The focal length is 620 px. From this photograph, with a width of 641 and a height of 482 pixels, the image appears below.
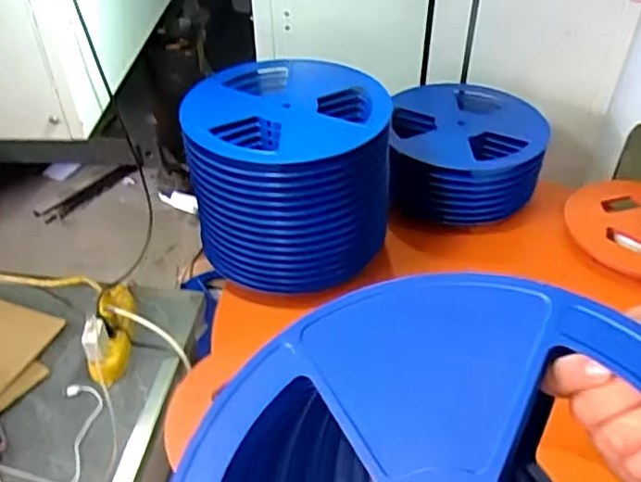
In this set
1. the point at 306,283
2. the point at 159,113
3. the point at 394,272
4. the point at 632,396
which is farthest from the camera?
the point at 159,113

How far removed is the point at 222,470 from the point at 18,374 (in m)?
0.751

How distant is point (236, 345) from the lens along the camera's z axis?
0.969 metres

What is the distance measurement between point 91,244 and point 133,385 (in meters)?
1.123

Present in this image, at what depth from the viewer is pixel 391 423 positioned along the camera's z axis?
342mm

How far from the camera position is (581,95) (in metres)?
1.579

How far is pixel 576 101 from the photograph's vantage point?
5.223 feet

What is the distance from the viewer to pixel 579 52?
1459mm

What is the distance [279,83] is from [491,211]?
1.481 feet

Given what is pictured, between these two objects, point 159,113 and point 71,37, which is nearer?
point 71,37

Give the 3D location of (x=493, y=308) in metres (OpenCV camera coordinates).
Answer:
(0.098, 0.038, 0.350)

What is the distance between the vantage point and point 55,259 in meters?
2.010

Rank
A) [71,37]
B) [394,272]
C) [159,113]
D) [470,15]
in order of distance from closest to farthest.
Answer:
[71,37] → [394,272] → [470,15] → [159,113]

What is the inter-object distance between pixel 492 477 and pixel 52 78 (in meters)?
0.758

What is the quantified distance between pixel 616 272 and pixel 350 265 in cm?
47.0

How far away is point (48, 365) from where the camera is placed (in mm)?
1011

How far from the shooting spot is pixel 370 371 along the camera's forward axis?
358 millimetres

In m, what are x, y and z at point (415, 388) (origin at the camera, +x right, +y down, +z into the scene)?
(0.054, 0.084, 0.349)

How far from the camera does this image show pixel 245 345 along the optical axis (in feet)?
3.191

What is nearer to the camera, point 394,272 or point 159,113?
point 394,272

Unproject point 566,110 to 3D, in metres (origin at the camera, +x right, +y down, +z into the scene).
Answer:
(0.504, -0.267, 1.261)

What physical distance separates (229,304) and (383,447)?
2.365 ft
